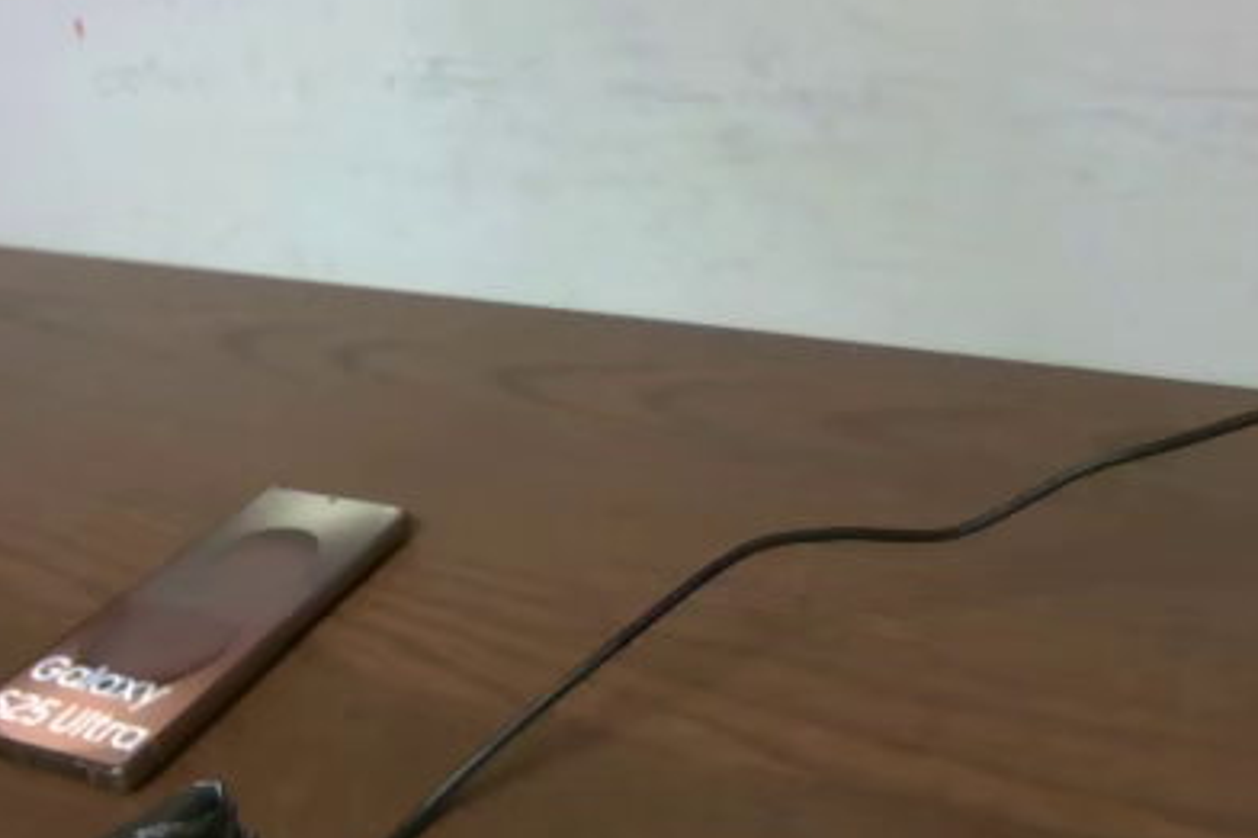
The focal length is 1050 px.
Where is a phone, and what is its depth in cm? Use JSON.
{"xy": [101, 711], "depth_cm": 34.1}
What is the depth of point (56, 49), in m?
0.695
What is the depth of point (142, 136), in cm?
71.0
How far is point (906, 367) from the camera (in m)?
0.593
